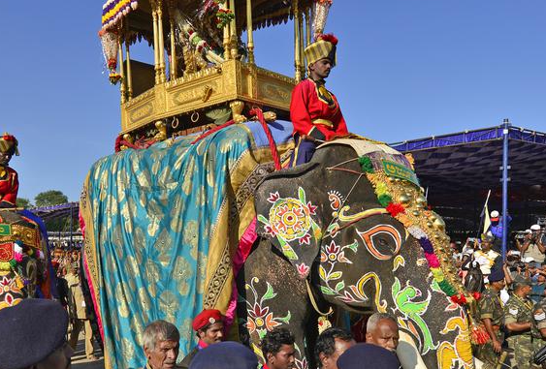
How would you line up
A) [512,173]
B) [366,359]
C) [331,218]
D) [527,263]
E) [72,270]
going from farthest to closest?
1. [512,173]
2. [527,263]
3. [72,270]
4. [331,218]
5. [366,359]

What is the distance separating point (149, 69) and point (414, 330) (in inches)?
282

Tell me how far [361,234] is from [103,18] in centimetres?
626

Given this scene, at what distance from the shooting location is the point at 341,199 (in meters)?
4.80

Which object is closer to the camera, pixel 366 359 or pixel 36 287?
pixel 366 359

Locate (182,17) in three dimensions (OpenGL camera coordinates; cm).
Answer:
(-140, 254, -890)

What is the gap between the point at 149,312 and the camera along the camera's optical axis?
642 centimetres

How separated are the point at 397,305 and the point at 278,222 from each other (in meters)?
1.33

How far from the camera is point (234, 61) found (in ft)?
24.3

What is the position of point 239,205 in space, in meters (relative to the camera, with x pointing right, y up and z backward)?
(-0.35, -0.23, -5.73)

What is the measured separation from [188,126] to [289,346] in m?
5.07

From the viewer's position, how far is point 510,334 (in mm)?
6489

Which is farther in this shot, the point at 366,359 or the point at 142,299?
the point at 142,299

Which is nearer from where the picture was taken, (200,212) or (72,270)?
(200,212)

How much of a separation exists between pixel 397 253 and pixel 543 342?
314 cm

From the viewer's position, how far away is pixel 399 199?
14.9 ft

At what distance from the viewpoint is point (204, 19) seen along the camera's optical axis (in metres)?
9.10

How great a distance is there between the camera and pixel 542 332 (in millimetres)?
6214

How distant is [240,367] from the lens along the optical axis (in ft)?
7.20

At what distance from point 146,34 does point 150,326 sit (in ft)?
26.3

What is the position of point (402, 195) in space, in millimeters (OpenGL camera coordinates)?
(1037, -97, -4581)

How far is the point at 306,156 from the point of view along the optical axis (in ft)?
17.8

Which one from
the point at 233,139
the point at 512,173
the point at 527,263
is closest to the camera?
the point at 233,139
